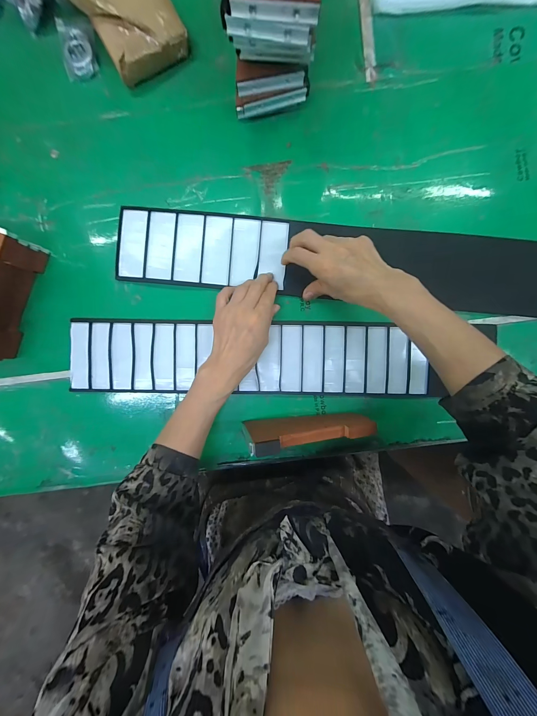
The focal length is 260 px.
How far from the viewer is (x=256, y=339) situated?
1.007 feet

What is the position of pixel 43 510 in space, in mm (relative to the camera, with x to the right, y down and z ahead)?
(-942, 638, 1099)

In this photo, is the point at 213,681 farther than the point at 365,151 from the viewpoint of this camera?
No

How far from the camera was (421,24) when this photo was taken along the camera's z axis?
339 millimetres

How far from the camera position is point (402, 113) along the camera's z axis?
0.34 metres

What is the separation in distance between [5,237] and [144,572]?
0.38m

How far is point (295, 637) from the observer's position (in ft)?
0.61

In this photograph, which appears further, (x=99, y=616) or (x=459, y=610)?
(x=99, y=616)

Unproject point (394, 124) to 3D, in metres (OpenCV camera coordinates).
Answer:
(0.165, -0.306, 0.344)

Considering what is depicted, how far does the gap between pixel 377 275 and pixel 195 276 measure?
223mm

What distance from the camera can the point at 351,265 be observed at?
10.95 inches

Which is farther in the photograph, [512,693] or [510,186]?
[510,186]

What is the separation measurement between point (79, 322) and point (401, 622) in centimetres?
44.9

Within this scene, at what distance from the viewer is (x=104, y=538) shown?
0.819ft

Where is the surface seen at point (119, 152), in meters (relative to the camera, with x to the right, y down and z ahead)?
(-0.202, -0.278, 0.355)

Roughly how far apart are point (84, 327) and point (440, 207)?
0.50 meters

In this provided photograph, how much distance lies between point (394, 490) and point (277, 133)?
1.18 metres

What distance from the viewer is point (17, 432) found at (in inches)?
14.21

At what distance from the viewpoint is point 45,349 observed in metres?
0.39

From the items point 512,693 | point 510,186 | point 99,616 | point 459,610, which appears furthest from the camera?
point 510,186

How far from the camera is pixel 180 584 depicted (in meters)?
0.23

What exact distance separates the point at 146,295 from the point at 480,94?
0.50 m

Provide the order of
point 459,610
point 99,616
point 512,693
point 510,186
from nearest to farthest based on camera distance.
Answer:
point 512,693 → point 459,610 → point 99,616 → point 510,186
